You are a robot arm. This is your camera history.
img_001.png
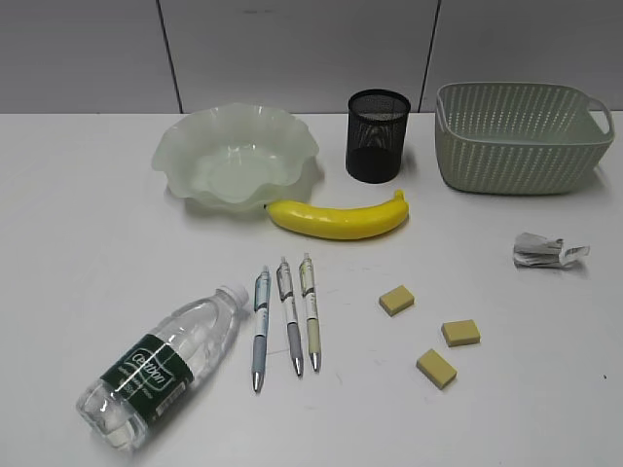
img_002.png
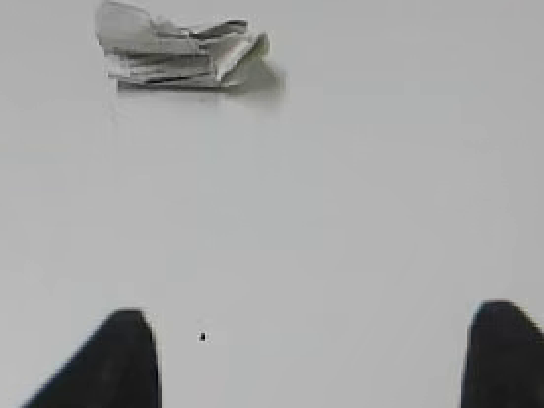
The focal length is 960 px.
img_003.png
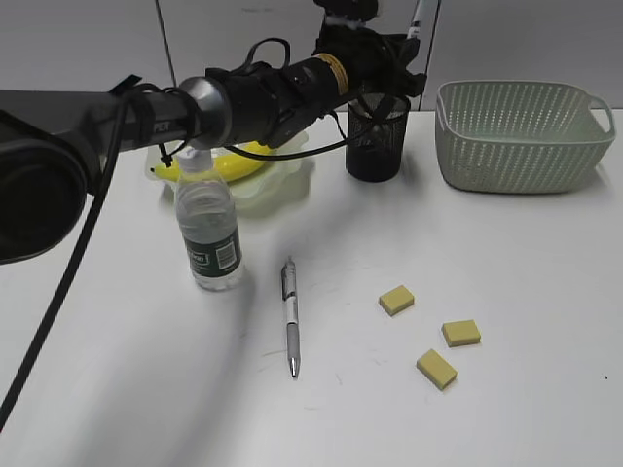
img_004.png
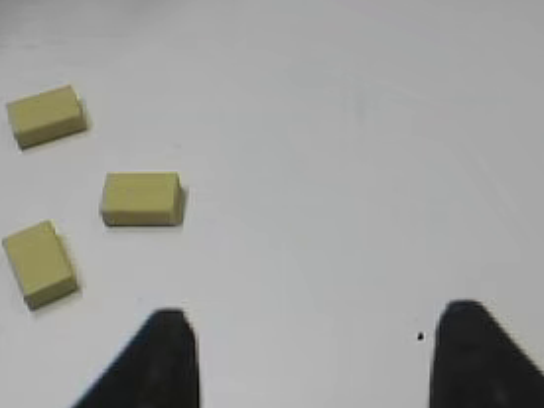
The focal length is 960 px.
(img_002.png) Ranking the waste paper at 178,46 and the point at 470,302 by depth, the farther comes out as the waste paper at 178,46.
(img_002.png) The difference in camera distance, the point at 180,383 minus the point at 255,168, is -6 centimeters.
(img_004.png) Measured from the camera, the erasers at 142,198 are 40 centimeters away.
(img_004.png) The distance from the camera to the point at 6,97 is 46 centimeters.
